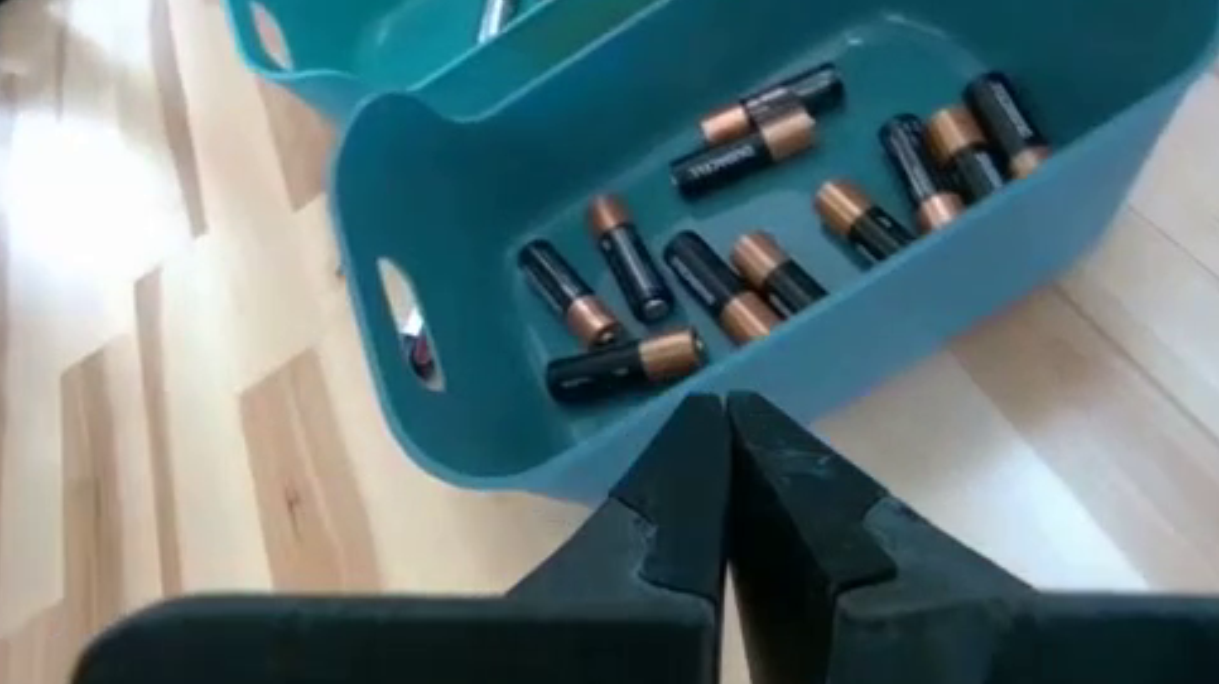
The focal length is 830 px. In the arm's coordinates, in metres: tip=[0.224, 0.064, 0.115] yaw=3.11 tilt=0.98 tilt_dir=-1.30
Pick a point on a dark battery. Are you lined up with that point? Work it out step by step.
Dark battery: at (632, 263)
Spot straight below the gripper: (871, 603)
Gap right in the image: about -0.057 m
Gap up in the image: about 0.104 m
Image right, in the arm's axes = (cos(yaw), sin(yaw)) = (cos(3.11), sin(3.11)) = (-1.000, 0.032)
Image up, in the arm's axes = (-sin(yaw), cos(yaw)) = (-0.032, -1.000)
Move = gap right * image right + gap up * image up = -0.057 * (-1.000, 0.032) + 0.104 * (-0.032, -1.000) = (0.054, -0.106) m
Goal = tip + move = (0.224, 0.064) + (0.054, -0.106) = (0.278, -0.042) m
Length of the move = sqrt(0.054^2 + (-0.106)^2) = 0.119 m
Lined up (within 0.02 m)? 0.119 >= 0.02, so no
